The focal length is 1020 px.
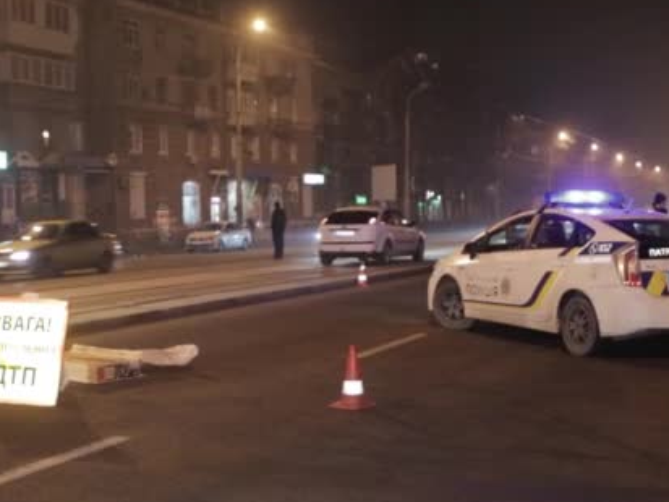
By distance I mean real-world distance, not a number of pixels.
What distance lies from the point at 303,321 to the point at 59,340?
6.91 meters

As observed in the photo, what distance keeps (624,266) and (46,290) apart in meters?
14.2

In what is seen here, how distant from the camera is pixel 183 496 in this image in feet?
19.4

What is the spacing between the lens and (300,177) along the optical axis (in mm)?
74581

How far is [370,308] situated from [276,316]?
178 centimetres

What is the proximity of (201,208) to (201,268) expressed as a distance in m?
35.3

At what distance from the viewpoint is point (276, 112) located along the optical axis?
233ft

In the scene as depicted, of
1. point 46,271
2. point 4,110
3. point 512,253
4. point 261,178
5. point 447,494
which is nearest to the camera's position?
point 447,494

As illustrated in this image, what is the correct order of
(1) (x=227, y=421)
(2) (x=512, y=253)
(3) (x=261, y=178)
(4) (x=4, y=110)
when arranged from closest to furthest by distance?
(1) (x=227, y=421)
(2) (x=512, y=253)
(4) (x=4, y=110)
(3) (x=261, y=178)

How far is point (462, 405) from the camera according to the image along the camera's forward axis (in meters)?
8.59

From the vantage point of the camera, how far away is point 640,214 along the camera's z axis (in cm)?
1149

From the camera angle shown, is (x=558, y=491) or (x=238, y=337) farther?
(x=238, y=337)

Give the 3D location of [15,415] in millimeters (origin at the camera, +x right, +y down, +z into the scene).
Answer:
(-2583, 1333, 8375)

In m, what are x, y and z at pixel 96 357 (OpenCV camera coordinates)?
(-2.32, 1.04, 10.07)

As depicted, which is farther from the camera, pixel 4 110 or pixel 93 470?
pixel 4 110

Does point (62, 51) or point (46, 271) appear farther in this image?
point (62, 51)

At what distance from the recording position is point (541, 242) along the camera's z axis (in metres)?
11.9

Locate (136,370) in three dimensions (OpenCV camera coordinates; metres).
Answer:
(-1.95, 1.18, 10.16)

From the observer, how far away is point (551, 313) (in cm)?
1146

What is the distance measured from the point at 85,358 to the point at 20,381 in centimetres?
146

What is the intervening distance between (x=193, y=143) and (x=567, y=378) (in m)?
55.1

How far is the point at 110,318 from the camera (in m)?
14.6

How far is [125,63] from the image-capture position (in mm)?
57478
